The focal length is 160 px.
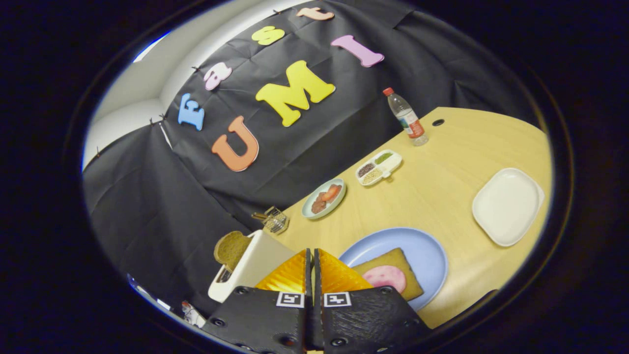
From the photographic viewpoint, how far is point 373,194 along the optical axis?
443 millimetres

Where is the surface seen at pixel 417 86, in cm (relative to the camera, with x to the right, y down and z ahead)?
(56.2, -60.8, 61.0)

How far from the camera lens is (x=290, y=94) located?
2.414 feet

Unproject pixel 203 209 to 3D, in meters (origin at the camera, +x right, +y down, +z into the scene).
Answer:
(-0.757, 0.227, 0.816)

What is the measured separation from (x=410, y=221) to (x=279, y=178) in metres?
0.76

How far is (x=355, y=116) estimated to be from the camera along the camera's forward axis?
747 mm

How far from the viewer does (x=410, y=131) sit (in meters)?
0.42

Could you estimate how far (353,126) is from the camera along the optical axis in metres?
0.77

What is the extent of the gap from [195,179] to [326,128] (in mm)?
966

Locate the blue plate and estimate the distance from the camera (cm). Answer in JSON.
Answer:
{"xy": [422, 248], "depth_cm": 17.9}

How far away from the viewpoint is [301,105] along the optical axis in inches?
29.85

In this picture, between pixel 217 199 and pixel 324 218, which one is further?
pixel 217 199

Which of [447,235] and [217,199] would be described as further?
[217,199]

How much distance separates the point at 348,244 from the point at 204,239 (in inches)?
35.55

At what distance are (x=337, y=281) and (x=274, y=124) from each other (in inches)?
34.47

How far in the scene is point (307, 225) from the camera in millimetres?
534

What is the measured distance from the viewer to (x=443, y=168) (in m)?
0.30

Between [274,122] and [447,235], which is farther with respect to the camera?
[274,122]

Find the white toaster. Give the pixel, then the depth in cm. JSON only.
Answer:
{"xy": [253, 266], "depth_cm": 20.5}

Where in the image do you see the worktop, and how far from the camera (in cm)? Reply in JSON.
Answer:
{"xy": [442, 196], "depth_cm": 24.4}
